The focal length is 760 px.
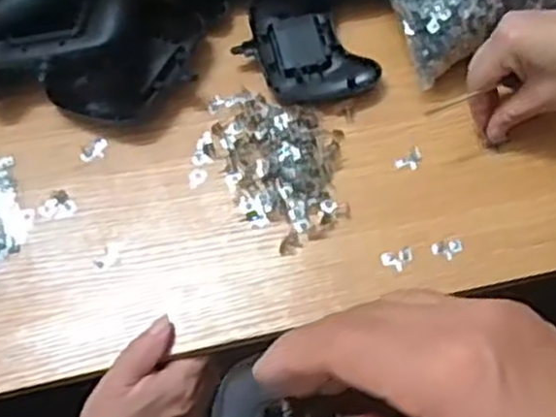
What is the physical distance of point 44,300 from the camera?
0.578 metres

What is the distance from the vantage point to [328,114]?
60.5 cm

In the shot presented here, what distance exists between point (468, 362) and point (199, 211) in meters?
0.385

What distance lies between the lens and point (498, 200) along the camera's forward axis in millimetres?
564

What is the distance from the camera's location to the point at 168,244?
575 mm

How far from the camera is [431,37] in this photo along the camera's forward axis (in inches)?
22.70

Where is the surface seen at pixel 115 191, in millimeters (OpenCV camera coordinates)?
(-118, -14, 597)

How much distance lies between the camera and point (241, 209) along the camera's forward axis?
0.579 metres

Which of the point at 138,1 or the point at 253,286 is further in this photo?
the point at 138,1

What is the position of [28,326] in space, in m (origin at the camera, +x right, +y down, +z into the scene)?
(-0.171, 0.081, 0.574)

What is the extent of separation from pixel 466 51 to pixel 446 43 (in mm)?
17

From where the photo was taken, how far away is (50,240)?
1.943 ft

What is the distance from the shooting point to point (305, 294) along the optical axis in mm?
547

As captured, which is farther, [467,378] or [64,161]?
[64,161]

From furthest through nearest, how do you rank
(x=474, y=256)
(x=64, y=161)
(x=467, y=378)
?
1. (x=64, y=161)
2. (x=474, y=256)
3. (x=467, y=378)

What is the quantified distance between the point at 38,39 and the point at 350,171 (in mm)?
262

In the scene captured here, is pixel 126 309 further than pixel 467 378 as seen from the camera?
Yes

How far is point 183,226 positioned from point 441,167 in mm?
199

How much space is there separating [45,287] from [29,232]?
45mm

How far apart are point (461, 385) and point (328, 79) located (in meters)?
0.429

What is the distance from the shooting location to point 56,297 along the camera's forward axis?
0.578 m

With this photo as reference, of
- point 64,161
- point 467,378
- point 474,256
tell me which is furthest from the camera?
point 64,161

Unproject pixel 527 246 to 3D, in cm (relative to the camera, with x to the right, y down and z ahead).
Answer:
(18.6, 2.9, 55.0)
